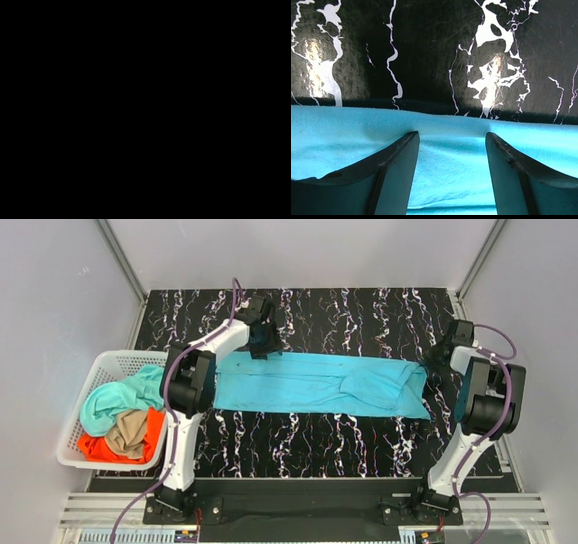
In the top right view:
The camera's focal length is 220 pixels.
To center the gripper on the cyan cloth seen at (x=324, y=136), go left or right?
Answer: left
